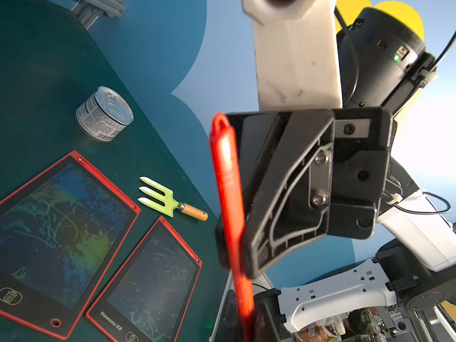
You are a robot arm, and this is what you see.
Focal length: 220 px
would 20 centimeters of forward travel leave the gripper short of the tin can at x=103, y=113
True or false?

true

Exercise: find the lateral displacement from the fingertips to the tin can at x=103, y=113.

left 24.8 centimeters

